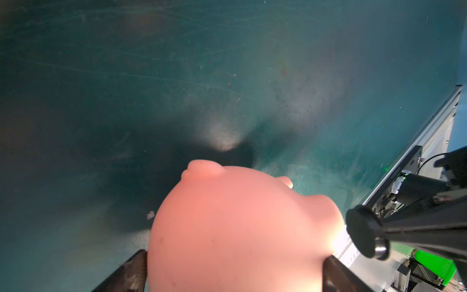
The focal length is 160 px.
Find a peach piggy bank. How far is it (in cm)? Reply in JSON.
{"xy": [240, 235], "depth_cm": 7.2}
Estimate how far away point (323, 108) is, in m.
0.191
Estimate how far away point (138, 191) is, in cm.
12.0
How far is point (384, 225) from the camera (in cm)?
12.7
